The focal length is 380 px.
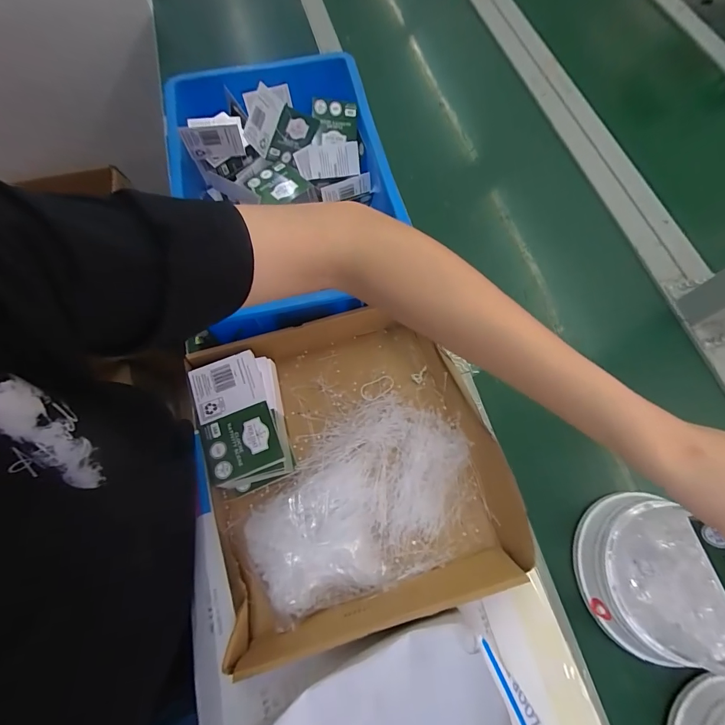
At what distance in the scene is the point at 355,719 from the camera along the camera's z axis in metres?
0.285

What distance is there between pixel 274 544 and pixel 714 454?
34.8 cm

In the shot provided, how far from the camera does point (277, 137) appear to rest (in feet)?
1.596

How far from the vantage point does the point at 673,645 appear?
1.089ft

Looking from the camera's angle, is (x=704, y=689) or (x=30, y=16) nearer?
(x=704, y=689)

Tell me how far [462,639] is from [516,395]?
549 mm

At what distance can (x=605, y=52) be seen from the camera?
1412 mm

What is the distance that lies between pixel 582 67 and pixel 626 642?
6.478 ft

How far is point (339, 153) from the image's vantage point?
544 millimetres

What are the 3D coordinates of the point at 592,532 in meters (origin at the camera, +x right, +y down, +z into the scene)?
(0.240, 0.177, 0.391)

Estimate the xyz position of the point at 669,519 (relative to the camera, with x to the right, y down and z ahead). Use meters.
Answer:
(0.298, 0.152, 0.365)

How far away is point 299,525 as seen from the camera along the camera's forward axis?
0.374 m

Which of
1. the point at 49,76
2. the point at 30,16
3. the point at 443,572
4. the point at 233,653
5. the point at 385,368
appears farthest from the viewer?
the point at 49,76

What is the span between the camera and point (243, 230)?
23.0 cm

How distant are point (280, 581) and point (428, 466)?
0.183 meters

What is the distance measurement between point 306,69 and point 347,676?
29.55 inches

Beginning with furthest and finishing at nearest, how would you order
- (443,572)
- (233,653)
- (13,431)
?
(443,572)
(233,653)
(13,431)

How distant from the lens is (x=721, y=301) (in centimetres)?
44.7

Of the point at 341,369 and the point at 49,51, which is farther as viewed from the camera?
the point at 49,51

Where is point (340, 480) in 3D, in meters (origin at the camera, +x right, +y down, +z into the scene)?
(-0.022, 0.122, 0.388)

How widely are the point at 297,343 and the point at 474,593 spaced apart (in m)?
0.308

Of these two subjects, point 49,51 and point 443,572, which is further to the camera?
point 49,51

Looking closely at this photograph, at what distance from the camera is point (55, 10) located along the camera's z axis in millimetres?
888
